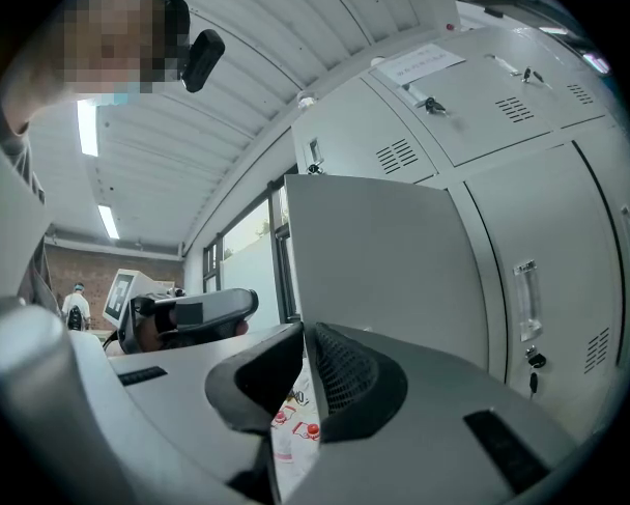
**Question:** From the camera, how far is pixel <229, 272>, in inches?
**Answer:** 92.1 in

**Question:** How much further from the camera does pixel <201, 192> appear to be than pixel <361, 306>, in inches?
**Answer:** 72.3 in

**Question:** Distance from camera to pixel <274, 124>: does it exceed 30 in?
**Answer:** Yep

